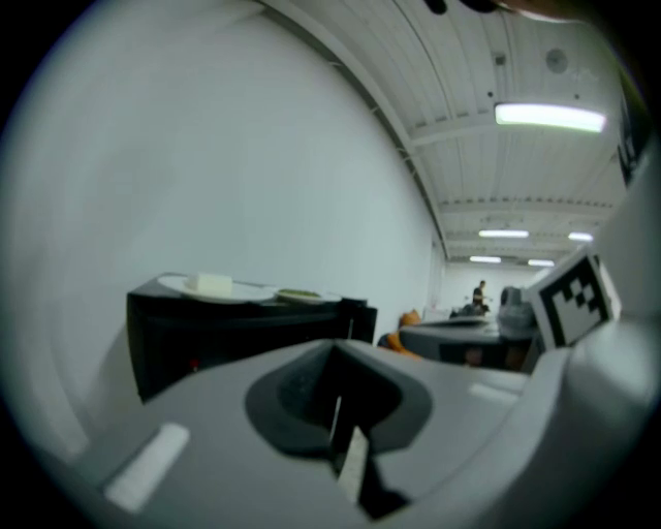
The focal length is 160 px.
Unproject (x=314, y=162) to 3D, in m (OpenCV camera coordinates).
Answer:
(-0.079, -0.496, 0.673)

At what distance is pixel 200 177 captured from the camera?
355 millimetres

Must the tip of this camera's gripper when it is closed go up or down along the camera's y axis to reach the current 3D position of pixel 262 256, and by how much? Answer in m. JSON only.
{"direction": "up", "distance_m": 0.083}

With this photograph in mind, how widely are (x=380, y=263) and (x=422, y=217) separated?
1838 millimetres

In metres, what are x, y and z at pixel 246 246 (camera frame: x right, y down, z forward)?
(-0.285, -0.063, 0.487)

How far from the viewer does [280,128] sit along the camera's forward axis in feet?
1.717

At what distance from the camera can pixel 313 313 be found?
0.266 meters

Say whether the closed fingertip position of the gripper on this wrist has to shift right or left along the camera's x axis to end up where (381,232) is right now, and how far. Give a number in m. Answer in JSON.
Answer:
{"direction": "right", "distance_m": 0.397}

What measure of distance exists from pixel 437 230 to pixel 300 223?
4.309 meters

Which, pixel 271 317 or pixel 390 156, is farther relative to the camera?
pixel 390 156

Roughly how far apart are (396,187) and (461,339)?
5.535ft

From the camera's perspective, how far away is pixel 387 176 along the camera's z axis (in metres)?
1.289

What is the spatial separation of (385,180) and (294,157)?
97.7 centimetres

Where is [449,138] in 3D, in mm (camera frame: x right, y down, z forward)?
(1480, -1574, 1331)

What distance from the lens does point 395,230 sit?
141.1cm

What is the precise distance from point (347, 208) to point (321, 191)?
0.210 m

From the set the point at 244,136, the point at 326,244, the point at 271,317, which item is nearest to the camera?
the point at 271,317

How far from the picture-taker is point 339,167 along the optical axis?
80.5cm

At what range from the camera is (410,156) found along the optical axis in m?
1.593

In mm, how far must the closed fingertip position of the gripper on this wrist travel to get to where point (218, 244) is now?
487

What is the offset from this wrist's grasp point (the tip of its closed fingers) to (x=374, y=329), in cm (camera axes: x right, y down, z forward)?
(8.9, 9.0, 21.7)

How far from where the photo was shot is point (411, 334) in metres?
0.139

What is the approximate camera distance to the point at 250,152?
17.90 inches

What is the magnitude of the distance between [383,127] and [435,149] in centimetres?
89.3

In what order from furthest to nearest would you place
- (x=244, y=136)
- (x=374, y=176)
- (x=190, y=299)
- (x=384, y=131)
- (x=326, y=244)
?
1. (x=384, y=131)
2. (x=374, y=176)
3. (x=326, y=244)
4. (x=244, y=136)
5. (x=190, y=299)

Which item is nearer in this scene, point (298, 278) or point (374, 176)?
point (298, 278)

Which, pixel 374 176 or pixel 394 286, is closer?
pixel 374 176
